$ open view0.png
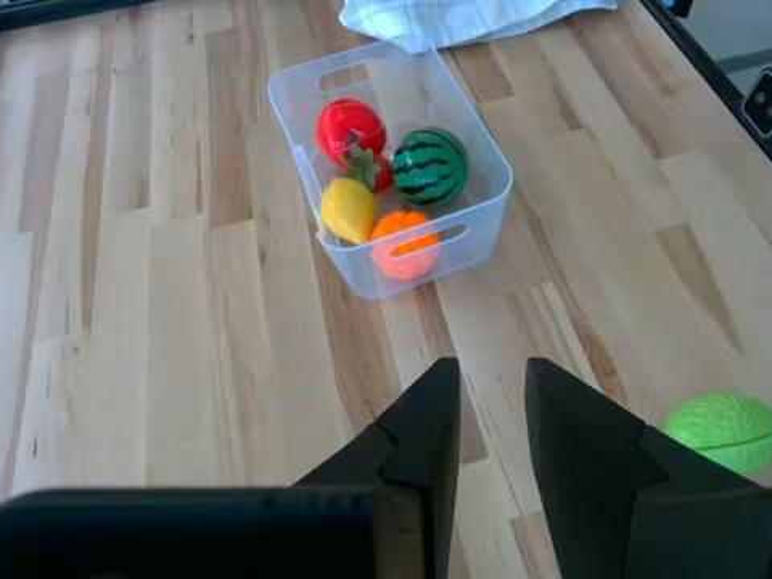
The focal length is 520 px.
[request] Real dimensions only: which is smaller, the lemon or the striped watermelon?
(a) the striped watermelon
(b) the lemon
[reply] (b)
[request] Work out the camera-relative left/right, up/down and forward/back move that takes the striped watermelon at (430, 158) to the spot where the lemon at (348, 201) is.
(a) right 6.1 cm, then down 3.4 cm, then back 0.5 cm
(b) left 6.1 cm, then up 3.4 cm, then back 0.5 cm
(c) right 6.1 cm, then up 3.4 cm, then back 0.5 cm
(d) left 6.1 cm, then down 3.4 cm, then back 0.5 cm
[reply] (d)
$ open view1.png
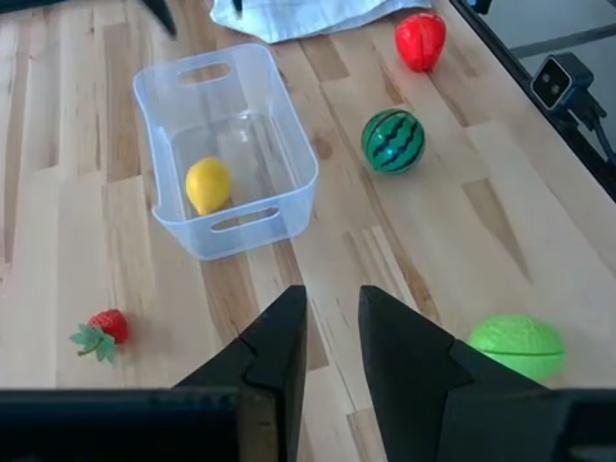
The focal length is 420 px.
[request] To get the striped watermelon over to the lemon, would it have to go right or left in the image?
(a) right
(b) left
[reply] (b)
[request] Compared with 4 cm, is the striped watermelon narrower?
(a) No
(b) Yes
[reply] (a)
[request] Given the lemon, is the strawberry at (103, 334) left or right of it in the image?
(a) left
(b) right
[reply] (a)
